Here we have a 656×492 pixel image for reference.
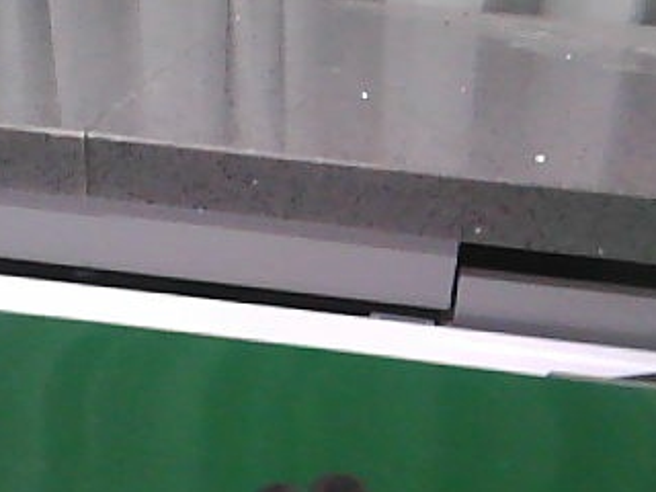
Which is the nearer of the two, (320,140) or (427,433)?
(427,433)

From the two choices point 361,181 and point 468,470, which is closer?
point 468,470

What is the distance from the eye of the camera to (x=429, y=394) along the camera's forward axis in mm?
392

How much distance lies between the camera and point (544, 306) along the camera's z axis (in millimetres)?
612

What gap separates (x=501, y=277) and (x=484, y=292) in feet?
0.044

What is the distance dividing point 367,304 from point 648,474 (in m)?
0.288

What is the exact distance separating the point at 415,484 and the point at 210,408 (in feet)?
0.270

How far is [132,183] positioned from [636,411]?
1.059 ft

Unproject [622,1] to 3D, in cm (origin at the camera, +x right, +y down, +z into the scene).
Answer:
(32.2, -26.8, 113.3)

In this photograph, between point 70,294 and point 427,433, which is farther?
point 70,294

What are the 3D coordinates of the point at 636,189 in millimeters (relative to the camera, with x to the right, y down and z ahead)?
(173, -31, 576)

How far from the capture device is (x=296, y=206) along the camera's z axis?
0.588 metres

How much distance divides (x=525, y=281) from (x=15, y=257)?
0.316 m

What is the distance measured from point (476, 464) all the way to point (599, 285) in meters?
0.284

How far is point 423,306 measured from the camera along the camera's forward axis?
621 mm

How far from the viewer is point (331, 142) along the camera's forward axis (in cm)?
61.2

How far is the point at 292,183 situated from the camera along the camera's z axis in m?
0.583

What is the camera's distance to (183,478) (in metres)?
0.328

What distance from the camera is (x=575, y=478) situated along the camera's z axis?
0.348 m

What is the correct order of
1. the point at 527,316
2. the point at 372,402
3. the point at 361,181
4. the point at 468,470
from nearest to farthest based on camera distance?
the point at 468,470 < the point at 372,402 < the point at 361,181 < the point at 527,316

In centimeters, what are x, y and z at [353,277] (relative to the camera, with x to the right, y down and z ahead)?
(1.6, 1.9, 61.7)

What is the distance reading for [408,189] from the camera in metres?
0.577

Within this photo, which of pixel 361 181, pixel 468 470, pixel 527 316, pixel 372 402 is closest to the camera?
pixel 468 470
